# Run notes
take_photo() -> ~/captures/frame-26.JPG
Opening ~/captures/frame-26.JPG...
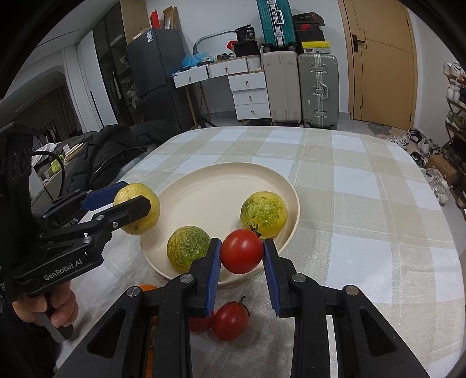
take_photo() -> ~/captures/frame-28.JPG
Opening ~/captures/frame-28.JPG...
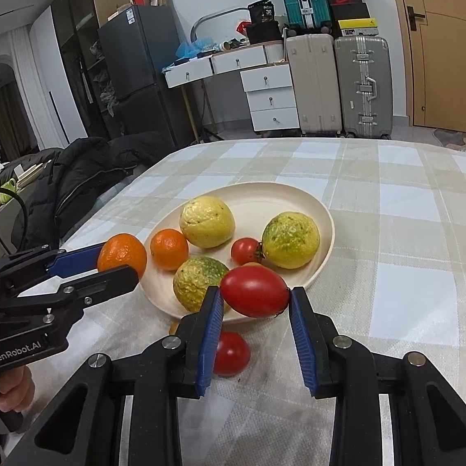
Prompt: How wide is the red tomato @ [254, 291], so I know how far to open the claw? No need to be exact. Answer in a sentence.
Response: The width across the red tomato @ [254, 291] works out to 3 cm.

